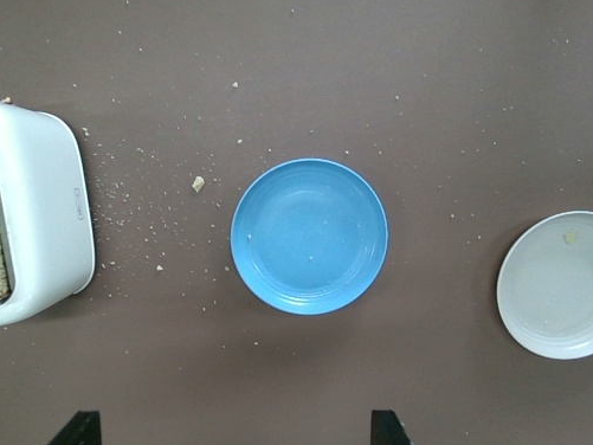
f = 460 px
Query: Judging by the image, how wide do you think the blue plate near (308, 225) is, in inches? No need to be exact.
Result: About 8 in across.
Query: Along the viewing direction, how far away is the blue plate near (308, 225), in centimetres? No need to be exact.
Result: About 59 cm.
